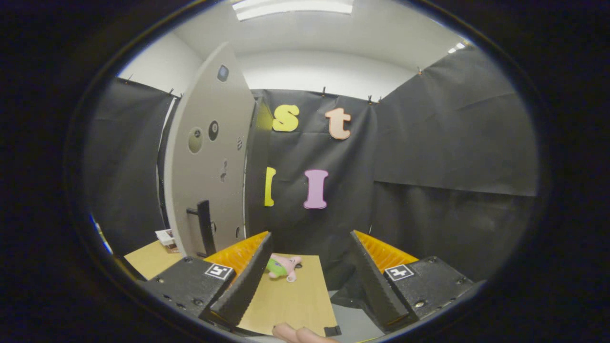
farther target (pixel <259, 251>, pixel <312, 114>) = Pixel <312, 114>
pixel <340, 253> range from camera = 95.3 cm
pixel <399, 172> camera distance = 71.4 cm
